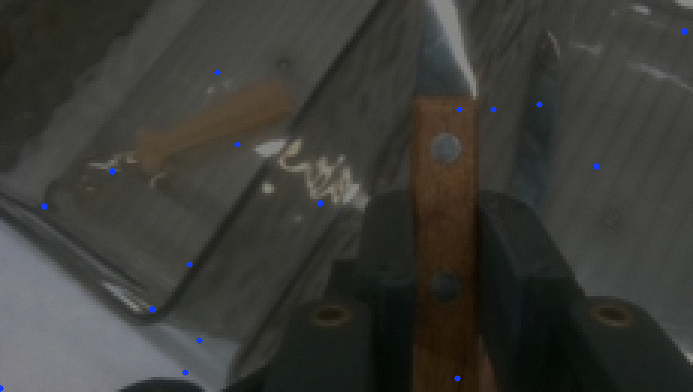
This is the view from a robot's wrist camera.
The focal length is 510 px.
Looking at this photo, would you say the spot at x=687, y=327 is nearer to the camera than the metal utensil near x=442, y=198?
No.
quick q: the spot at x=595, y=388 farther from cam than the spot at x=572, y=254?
No.
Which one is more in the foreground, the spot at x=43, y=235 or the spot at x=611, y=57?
The spot at x=43, y=235.
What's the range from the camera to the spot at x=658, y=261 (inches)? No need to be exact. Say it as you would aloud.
Eight inches.
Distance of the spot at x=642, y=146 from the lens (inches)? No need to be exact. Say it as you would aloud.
Nine inches.
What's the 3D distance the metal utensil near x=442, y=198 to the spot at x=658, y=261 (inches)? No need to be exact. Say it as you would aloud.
Six inches.
